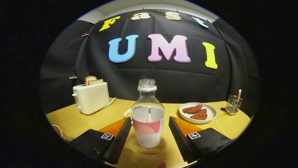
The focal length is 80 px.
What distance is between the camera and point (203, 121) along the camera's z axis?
20.9 cm

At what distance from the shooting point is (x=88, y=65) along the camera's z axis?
25.56 inches

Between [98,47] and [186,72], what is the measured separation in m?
0.963

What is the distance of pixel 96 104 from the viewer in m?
0.318

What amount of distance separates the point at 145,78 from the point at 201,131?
54.7 cm

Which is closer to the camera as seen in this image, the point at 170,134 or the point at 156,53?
the point at 170,134

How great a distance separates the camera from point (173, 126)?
109 millimetres

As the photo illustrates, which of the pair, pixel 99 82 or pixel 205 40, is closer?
pixel 99 82

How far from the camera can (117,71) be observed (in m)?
0.607

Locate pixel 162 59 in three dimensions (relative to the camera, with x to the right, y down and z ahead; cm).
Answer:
(8.1, -23.8, 54.1)

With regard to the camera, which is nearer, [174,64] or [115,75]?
[174,64]

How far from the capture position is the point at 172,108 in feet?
1.335

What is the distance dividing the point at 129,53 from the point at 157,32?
1.091 ft

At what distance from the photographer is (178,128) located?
0.095 metres

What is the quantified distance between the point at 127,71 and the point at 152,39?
0.378 metres

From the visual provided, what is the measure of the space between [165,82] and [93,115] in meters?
0.537

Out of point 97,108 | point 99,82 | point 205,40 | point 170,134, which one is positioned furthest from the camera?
point 205,40

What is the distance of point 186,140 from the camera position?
2.46 inches

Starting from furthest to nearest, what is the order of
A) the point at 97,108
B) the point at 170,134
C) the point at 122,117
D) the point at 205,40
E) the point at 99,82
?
the point at 205,40 → the point at 99,82 → the point at 97,108 → the point at 122,117 → the point at 170,134

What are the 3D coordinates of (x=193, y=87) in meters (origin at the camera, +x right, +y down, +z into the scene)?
(0.339, 0.003, 0.548)

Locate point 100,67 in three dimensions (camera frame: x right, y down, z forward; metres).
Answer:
(-0.518, -0.224, 0.627)

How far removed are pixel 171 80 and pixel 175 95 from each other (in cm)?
14.1

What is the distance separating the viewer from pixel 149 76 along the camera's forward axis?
57.7cm
